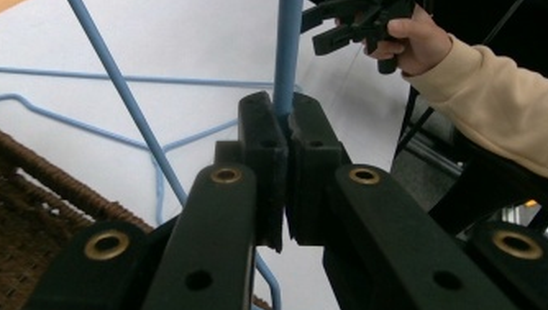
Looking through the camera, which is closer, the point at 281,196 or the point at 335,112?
the point at 281,196

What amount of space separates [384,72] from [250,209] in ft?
1.486

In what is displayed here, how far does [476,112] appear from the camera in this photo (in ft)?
1.505

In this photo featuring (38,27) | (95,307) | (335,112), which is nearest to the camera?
(95,307)

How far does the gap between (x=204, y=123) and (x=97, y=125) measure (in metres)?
0.114

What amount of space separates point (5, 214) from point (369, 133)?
0.429 meters

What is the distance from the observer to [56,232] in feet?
0.871

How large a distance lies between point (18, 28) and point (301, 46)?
0.374 meters

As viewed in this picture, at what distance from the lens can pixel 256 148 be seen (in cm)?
8.9

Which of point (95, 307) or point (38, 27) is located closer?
point (95, 307)

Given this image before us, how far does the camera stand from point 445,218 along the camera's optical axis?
660 millimetres

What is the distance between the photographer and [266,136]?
94mm

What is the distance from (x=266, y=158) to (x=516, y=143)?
0.483 meters

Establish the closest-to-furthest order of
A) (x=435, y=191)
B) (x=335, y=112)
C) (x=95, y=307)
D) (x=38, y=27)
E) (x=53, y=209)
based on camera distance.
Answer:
1. (x=95, y=307)
2. (x=53, y=209)
3. (x=38, y=27)
4. (x=335, y=112)
5. (x=435, y=191)

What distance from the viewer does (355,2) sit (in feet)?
1.408

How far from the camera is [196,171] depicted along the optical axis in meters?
0.370

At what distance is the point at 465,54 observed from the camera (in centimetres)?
43.0

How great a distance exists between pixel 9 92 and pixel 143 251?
374 millimetres

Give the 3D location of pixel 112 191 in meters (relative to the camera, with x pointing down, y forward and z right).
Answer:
(0.034, 0.324, -0.153)

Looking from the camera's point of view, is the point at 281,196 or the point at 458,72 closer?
the point at 281,196

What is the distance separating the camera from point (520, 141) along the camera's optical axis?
46.1 centimetres

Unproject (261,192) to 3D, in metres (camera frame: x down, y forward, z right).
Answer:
(0.010, 0.091, -0.003)

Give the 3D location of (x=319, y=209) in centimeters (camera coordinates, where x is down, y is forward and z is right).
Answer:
(1.4, 9.2, 1.1)
